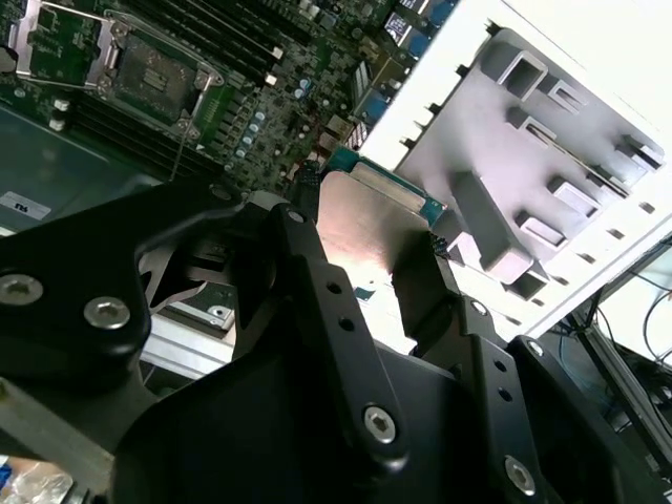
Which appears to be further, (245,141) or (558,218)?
(558,218)

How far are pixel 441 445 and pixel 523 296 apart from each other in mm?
439

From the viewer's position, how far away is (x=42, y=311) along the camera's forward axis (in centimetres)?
5.9

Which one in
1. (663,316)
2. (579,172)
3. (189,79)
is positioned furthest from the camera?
(663,316)

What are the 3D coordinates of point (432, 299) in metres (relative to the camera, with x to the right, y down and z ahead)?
(0.030, 0.015, 0.129)

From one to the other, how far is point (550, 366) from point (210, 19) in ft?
1.136

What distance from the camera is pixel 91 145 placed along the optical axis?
1.276 feet

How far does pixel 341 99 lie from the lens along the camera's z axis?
36.3 cm

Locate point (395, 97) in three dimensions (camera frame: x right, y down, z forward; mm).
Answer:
(32, -81, 221)

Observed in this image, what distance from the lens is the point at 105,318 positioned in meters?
0.063

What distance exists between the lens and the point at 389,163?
422 mm

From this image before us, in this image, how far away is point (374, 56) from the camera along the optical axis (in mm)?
284

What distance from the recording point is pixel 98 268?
7.0 centimetres

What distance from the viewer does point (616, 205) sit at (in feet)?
1.457

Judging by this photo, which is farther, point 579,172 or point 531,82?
point 579,172

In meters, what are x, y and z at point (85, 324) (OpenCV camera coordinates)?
(-0.036, 0.011, 0.060)

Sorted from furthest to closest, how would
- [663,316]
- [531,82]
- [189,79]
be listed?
[663,316] > [189,79] > [531,82]

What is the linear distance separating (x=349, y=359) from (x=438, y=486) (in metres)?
0.024

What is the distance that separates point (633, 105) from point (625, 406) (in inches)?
38.94

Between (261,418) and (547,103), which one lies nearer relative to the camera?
(261,418)

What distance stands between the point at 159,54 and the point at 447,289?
333mm

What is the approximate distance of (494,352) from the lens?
9.7cm

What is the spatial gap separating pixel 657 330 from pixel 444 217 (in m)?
1.517
